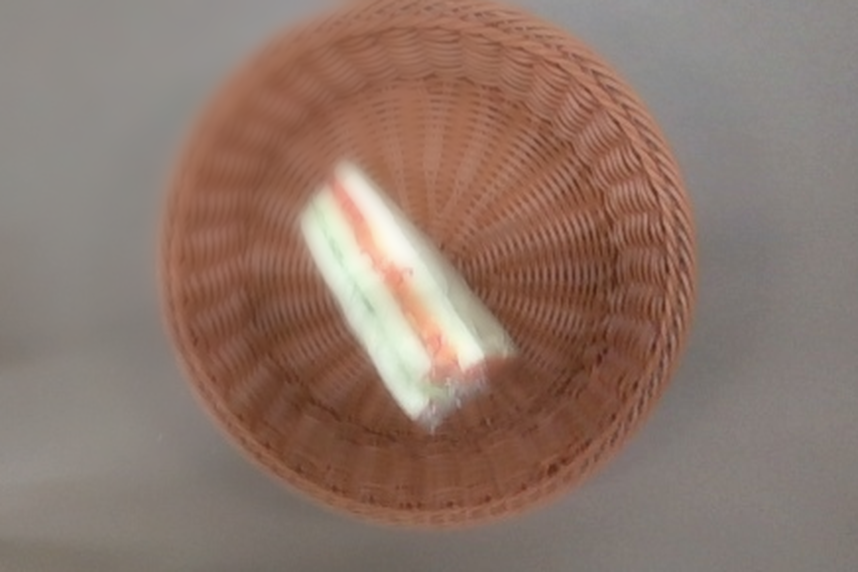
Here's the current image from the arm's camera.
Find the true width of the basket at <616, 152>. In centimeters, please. 28.6 cm.
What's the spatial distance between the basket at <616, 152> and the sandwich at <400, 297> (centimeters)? 14.2 cm.
